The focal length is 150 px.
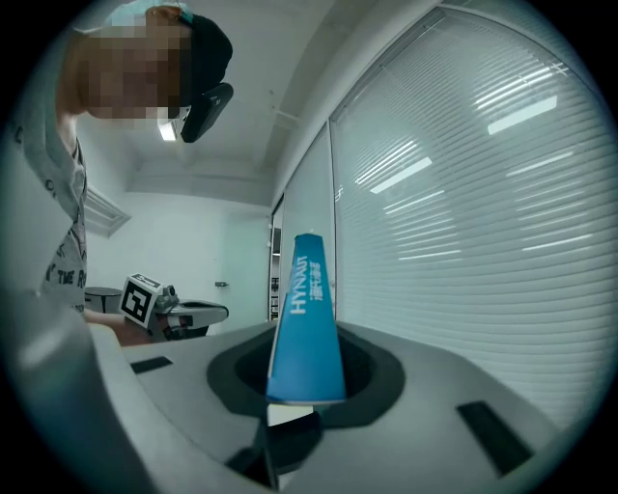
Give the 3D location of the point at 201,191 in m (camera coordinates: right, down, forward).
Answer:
(-2.051, -1.049, 2.228)

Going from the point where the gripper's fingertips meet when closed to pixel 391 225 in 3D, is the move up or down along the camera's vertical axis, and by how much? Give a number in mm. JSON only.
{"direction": "up", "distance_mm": 132}

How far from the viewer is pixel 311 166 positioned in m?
1.165

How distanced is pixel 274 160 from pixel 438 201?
10.418 ft

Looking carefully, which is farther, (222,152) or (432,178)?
(222,152)

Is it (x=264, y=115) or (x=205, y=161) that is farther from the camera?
(x=205, y=161)

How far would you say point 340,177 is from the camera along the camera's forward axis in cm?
76.7

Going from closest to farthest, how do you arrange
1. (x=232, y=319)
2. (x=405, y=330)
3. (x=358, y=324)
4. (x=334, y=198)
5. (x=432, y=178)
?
1. (x=432, y=178)
2. (x=405, y=330)
3. (x=358, y=324)
4. (x=334, y=198)
5. (x=232, y=319)

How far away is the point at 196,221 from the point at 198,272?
88.5 cm

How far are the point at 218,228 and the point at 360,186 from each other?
98.11 inches

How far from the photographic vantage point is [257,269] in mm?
2483

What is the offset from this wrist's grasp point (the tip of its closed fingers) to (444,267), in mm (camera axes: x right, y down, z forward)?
(356, -1, 194)

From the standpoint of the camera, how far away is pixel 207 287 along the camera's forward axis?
6.716 ft

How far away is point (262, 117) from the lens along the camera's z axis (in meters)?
1.720

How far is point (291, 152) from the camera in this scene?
183.3cm

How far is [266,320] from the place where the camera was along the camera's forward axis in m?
2.402

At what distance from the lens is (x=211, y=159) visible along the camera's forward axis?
2385 mm

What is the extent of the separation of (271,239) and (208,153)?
87.19 inches

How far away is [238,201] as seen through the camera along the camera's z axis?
252.5 centimetres

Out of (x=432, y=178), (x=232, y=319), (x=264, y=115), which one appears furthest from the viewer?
(x=232, y=319)

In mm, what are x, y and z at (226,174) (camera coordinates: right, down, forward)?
(-1709, -1481, 2494)

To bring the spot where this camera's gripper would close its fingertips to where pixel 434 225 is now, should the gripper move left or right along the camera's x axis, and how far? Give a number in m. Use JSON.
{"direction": "right", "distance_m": 0.350}

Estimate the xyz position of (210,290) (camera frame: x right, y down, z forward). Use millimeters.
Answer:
(-1654, 711, 2063)

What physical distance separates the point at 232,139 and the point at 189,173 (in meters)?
1.075

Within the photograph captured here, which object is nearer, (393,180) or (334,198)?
(393,180)

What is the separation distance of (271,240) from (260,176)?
4.709 ft

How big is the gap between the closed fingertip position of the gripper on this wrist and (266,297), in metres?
2.639
